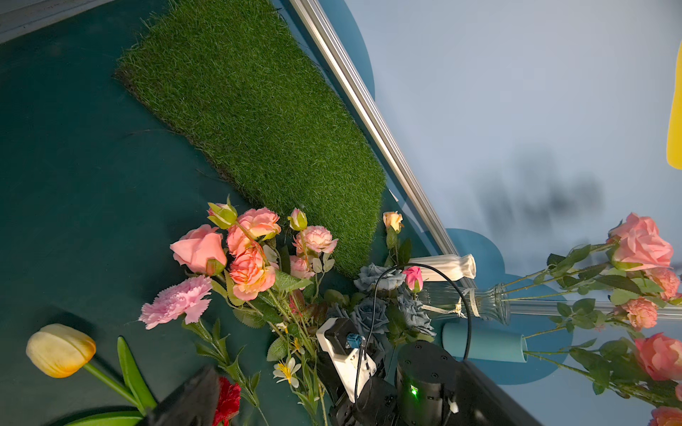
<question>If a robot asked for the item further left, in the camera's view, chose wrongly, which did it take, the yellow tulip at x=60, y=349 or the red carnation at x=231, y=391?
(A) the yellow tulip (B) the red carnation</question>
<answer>(B)</answer>
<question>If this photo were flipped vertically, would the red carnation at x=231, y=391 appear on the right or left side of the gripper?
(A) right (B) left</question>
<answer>(B)</answer>
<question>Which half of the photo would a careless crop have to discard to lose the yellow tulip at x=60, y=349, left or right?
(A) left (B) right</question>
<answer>(A)</answer>
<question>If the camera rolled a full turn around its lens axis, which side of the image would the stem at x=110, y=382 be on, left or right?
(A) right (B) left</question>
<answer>(B)</answer>
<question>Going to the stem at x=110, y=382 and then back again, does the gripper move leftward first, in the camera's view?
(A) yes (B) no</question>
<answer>(A)</answer>
